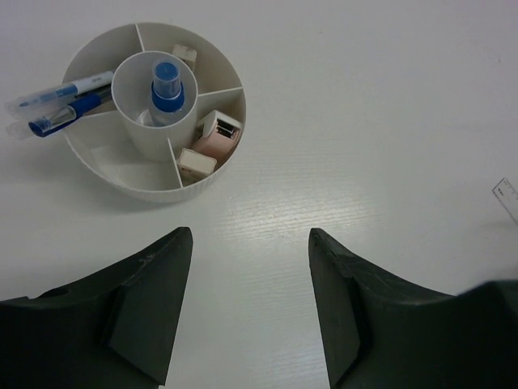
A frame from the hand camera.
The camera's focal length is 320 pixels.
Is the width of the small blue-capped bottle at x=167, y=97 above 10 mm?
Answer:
Yes.
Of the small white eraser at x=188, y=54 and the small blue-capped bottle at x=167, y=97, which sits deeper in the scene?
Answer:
The small white eraser.
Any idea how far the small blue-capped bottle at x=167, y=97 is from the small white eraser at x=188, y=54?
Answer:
87 mm.
